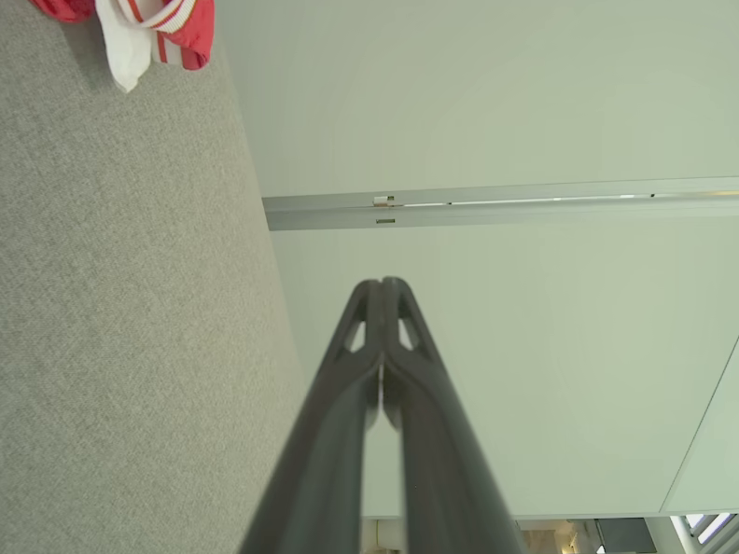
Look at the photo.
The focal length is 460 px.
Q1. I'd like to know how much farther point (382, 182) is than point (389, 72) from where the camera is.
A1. about 10.5 cm

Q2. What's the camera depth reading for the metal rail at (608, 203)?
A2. about 78.1 cm

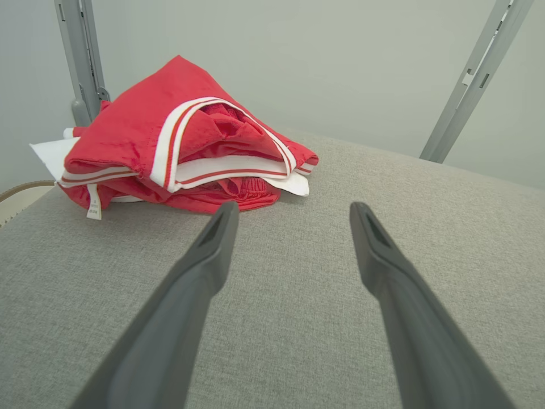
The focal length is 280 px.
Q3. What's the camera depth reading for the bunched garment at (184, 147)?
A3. about 22.4 cm

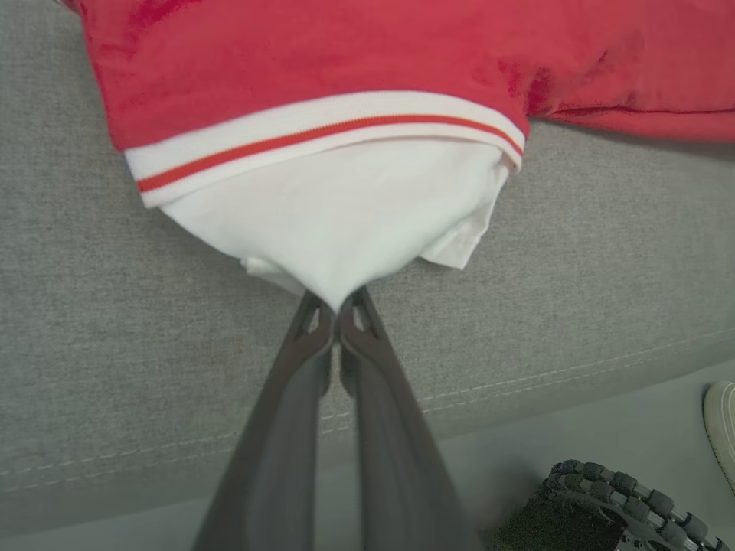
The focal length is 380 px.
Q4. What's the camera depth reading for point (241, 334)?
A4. about 13.3 cm

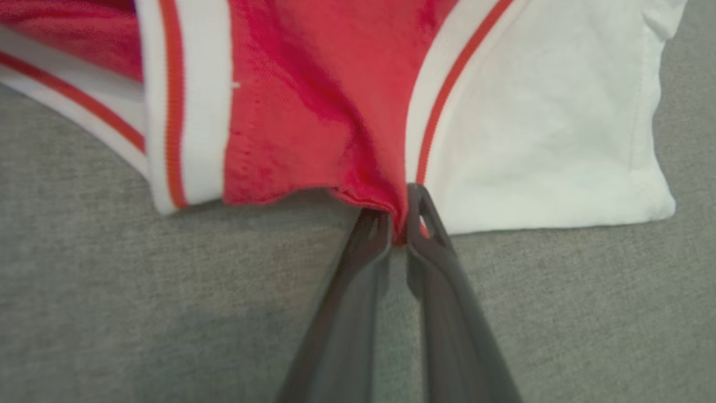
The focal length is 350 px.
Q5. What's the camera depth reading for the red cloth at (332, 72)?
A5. about 8.8 cm

